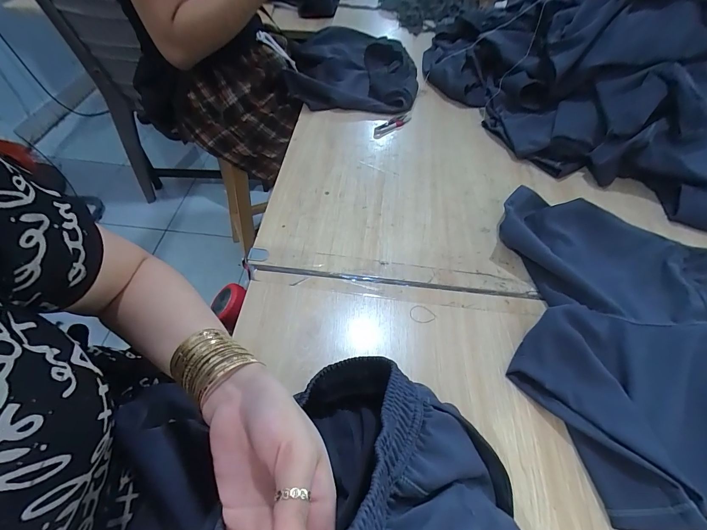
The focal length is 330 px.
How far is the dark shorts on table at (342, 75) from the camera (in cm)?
79.7
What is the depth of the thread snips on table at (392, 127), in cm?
68.1
